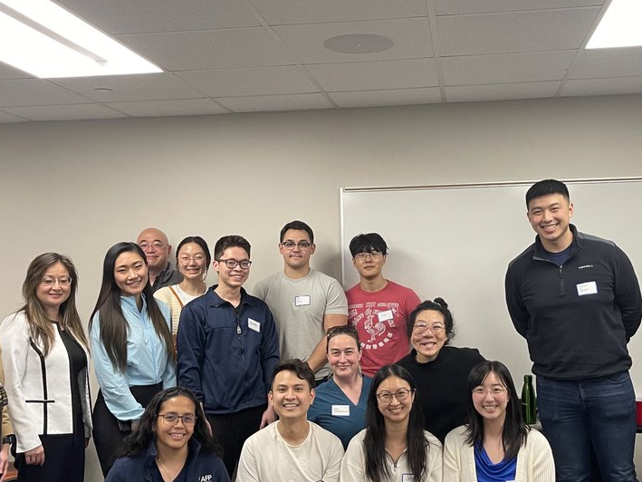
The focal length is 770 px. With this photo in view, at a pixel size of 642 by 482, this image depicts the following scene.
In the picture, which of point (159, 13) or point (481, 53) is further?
point (481, 53)

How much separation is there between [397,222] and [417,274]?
320 mm

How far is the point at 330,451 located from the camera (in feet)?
9.98

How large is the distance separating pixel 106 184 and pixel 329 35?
218 centimetres

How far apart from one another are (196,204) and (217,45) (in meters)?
1.60

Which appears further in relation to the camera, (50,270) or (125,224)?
(125,224)

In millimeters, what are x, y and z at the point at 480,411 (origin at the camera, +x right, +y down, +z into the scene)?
(621, 666, 2932)

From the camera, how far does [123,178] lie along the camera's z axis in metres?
4.69

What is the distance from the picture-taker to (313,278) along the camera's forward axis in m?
3.96

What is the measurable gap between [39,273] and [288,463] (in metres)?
1.22

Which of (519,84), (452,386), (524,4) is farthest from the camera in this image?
(519,84)

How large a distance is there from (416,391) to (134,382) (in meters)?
1.26

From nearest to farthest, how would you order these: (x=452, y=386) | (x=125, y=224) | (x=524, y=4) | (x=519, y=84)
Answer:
(x=524, y=4) < (x=452, y=386) < (x=519, y=84) < (x=125, y=224)

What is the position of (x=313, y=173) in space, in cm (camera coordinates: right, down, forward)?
(-4, -39, 450)

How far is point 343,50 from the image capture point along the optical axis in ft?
10.6

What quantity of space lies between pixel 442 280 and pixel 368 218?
55 centimetres

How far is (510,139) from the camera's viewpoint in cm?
430

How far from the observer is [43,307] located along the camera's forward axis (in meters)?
3.07

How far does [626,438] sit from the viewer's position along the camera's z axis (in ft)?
10.5

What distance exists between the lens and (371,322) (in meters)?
3.87

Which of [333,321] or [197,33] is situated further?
[333,321]

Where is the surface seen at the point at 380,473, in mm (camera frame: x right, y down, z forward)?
(233, 905, 2939)

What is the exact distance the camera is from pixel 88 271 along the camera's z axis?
15.5 ft
